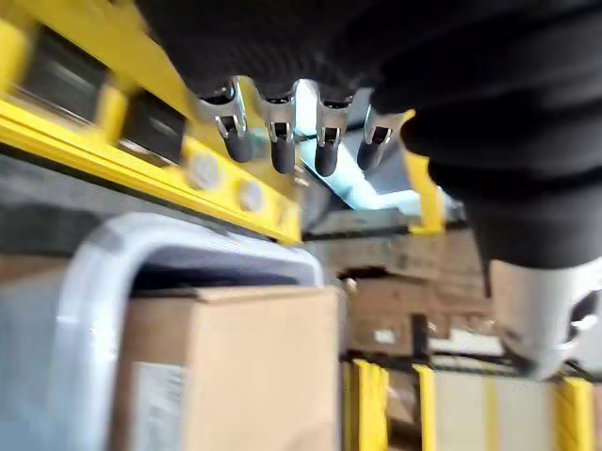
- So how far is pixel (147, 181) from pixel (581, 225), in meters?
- roughly 0.59 m
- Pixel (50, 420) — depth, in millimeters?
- roughly 196 mm
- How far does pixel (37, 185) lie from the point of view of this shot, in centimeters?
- roughly 57 cm
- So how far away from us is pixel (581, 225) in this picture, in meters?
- roughly 0.09 m
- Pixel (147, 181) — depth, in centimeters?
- roughly 55 cm
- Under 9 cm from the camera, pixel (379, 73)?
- yes
